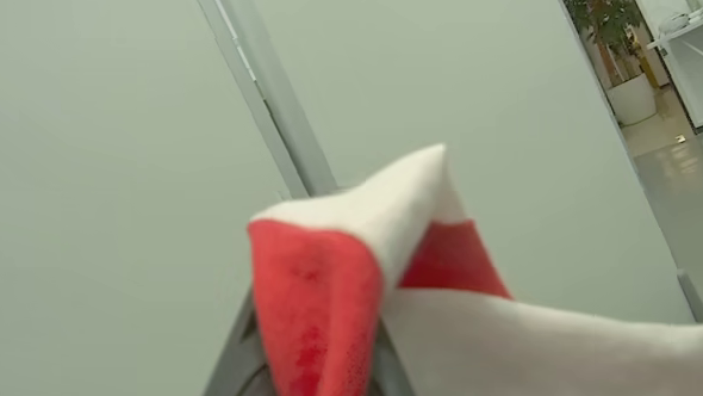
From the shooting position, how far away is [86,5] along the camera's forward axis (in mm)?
592

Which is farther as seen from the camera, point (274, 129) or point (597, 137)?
point (597, 137)

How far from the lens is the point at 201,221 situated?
614mm

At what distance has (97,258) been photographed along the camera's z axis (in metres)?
0.523

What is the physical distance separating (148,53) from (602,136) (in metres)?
1.122

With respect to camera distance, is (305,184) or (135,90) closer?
(135,90)

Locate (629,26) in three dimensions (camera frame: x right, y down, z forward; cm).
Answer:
(173.0, -106.8, 379.9)

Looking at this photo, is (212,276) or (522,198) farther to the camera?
(522,198)

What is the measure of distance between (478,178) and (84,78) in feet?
2.165

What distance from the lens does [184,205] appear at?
0.605 meters

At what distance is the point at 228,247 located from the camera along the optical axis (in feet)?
2.054

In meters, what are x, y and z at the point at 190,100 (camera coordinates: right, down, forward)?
(-0.183, -0.112, 0.650)

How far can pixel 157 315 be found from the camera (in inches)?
21.59

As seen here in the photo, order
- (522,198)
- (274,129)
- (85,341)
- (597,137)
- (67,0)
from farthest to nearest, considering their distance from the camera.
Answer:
(597,137) → (522,198) → (274,129) → (67,0) → (85,341)

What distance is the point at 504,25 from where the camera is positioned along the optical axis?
123.1 cm

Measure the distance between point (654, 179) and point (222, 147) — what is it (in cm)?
323.2

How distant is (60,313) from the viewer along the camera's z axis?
48.4 cm

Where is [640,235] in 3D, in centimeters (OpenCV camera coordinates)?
(66.6, 8.7, 139.8)

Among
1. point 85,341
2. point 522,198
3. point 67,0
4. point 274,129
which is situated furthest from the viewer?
point 522,198

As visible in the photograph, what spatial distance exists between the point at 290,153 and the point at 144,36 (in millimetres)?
222

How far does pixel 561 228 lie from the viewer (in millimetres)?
1152

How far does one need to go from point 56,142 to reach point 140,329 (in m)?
0.196

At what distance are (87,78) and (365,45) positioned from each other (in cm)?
45.4
